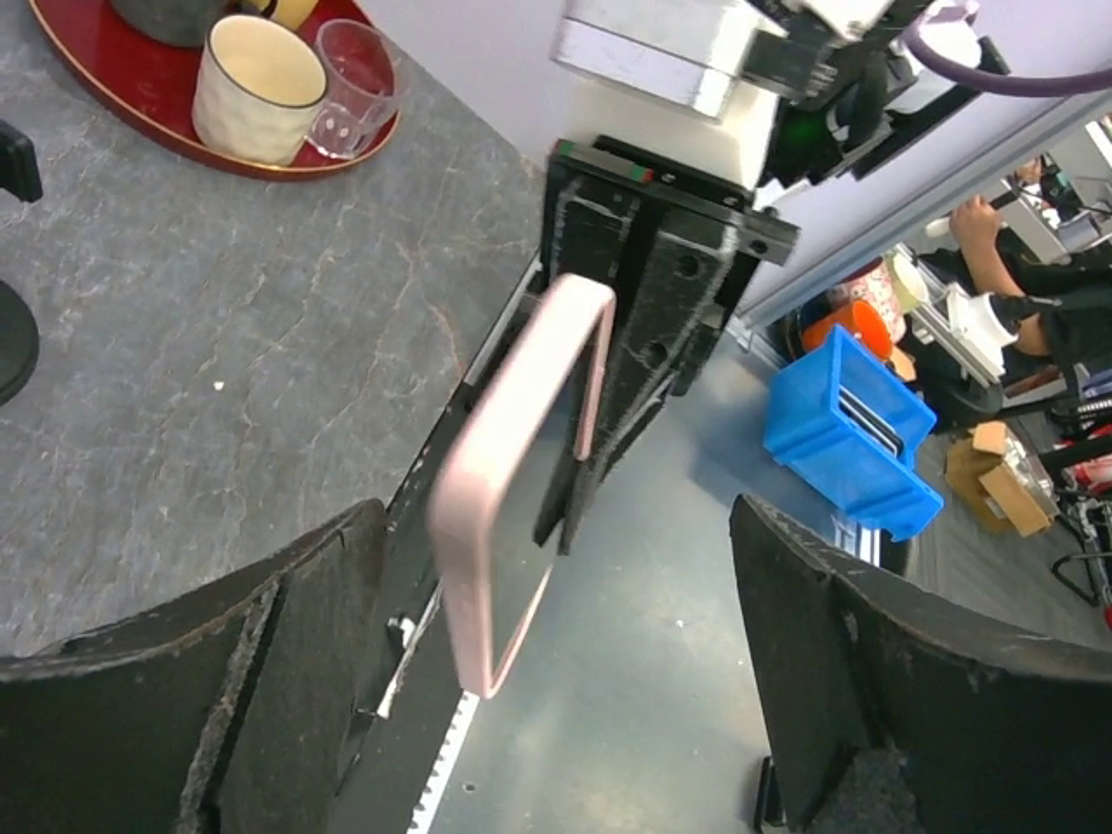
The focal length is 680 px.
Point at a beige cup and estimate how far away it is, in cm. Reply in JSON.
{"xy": [264, 79], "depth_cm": 51.0}
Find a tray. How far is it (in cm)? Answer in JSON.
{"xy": [141, 77], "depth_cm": 54.2}
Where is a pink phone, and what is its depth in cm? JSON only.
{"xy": [492, 482], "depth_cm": 11.7}
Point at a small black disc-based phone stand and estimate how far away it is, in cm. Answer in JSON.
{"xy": [21, 181], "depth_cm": 29.8}
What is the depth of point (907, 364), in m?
1.283
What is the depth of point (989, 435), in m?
2.848
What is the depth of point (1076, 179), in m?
0.841
